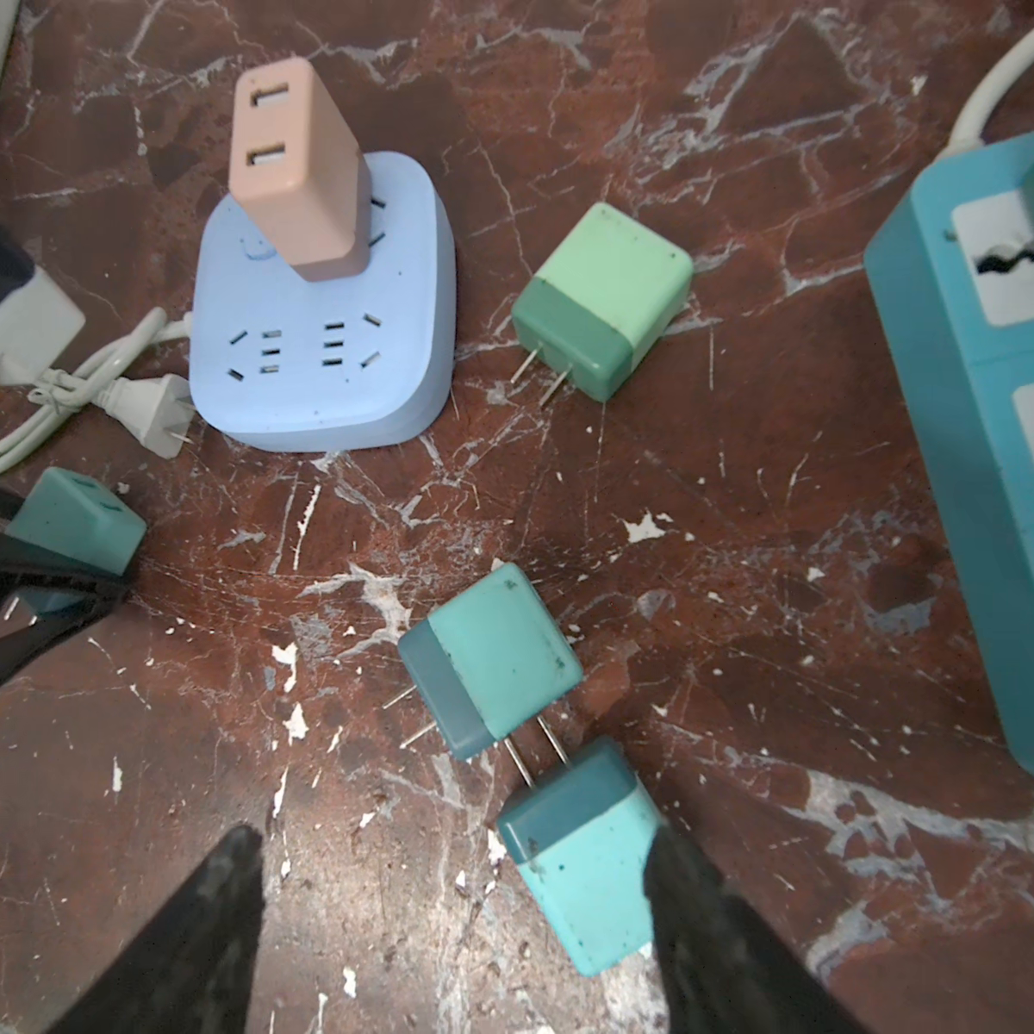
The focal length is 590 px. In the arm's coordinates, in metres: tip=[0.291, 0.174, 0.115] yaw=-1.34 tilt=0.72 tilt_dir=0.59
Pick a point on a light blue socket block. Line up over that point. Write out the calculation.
Light blue socket block: at (75, 519)
Spot straight below the gripper: (535, 744)
Gap right in the image ≈ -0.174 m
Gap up in the image ≈ 0.077 m
Image right, in the arm's axes = (cos(yaw), sin(yaw)) = (cos(-1.34), sin(-1.34)) = (0.229, -0.973)
Image up, in the arm's axes = (-sin(yaw), cos(yaw)) = (0.973, 0.229)
Move = gap right × image right + gap up × image up = -0.174 × (0.229, -0.973) + 0.077 × (0.973, 0.229) = (0.035, 0.187) m
Goal = tip + move = (0.291, 0.174) + (0.035, 0.187) = (0.326, 0.361) m
Distance to move = √(0.035² + 0.187²) = 0.190 m
Lined up before moving (within 0.02 m)? 0.190 ≥ 0.02, so no
